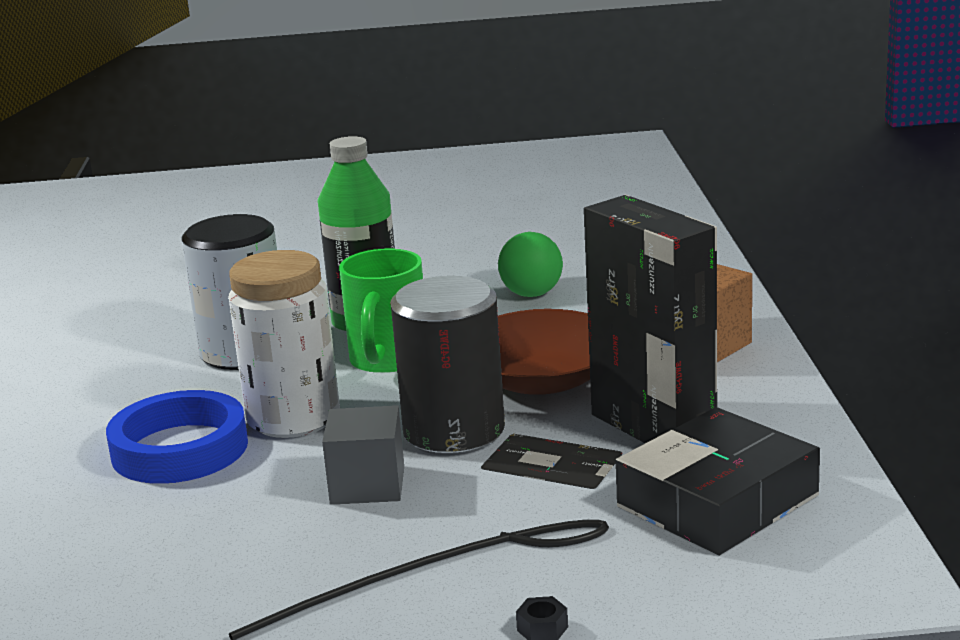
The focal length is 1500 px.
Measured from the camera, the mug at pixel (374, 303) sits behind the surface at (695, 519) by 22 cm.
The camera sees the surface at (791, 32) at a depth of 500 cm.
From the lens, the nut at pixel (542, 618) is about 85 cm away.
In this image, the depth of the box at pixel (650, 316) is roughly 101 cm.
The surface at (661, 473) is at a depth of 95 cm.
